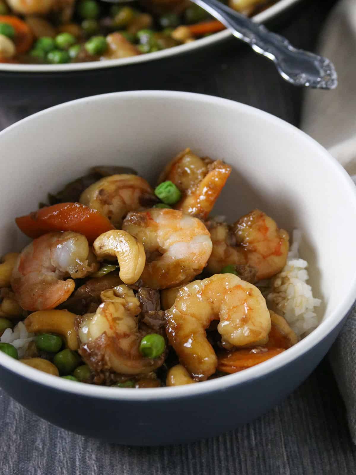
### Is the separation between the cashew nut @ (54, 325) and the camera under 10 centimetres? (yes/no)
no

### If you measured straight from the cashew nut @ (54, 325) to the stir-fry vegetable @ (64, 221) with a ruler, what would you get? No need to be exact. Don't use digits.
five centimetres

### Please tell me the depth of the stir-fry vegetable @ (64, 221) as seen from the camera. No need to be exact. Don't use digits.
thirty-four centimetres

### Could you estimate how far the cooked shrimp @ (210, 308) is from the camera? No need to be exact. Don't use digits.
thirty-two centimetres

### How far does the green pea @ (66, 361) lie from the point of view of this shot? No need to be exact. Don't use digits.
thirty-two centimetres

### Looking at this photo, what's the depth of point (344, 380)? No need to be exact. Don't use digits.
thirty-four centimetres

